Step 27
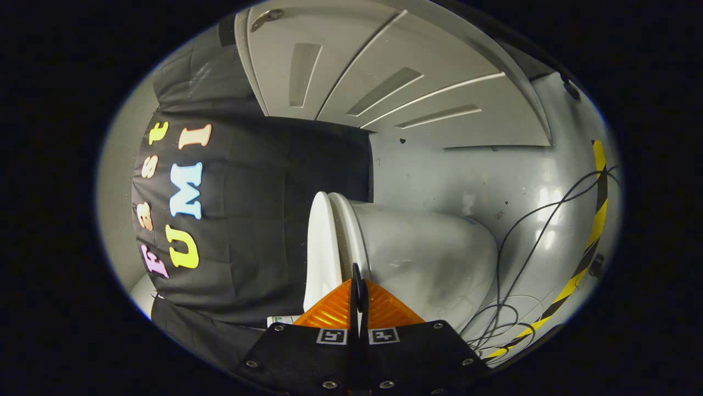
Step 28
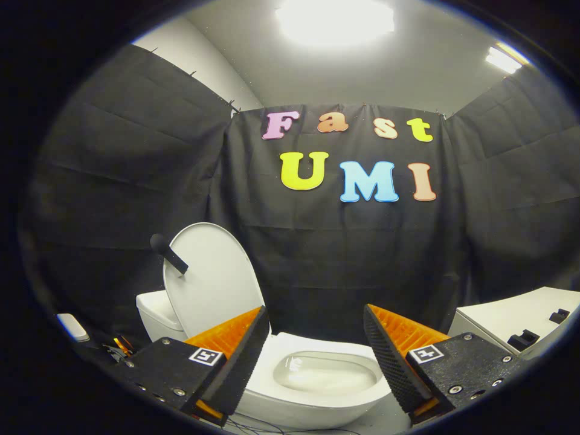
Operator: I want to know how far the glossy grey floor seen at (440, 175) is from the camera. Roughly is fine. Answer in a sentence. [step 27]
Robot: The depth of the glossy grey floor seen at (440, 175) is 61 centimetres.
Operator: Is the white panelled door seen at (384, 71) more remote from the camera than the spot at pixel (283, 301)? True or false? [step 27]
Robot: False
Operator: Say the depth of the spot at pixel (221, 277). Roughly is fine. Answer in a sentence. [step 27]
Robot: From the look of it, the spot at pixel (221, 277) is 80 centimetres from the camera.
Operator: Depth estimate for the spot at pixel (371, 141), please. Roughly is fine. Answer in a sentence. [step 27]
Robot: In camera coordinates, the spot at pixel (371, 141) has a depth of 114 centimetres.
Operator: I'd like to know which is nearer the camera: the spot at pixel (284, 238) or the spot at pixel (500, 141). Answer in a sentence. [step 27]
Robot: Out of the spot at pixel (284, 238) and the spot at pixel (500, 141), closest to the camera is the spot at pixel (500, 141).
